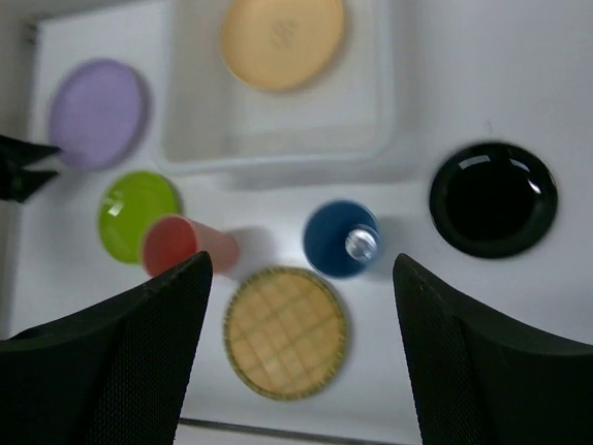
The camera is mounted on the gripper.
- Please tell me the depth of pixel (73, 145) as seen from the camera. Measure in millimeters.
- roughly 744 millimeters
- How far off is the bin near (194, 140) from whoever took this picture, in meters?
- roughly 0.586 meters
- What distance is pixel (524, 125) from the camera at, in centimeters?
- roughly 50.7 centimeters
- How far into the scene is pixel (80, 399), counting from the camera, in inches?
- roughly 2.8 inches
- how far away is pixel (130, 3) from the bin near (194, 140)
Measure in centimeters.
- roughly 37.5 centimeters
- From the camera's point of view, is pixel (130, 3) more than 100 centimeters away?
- no
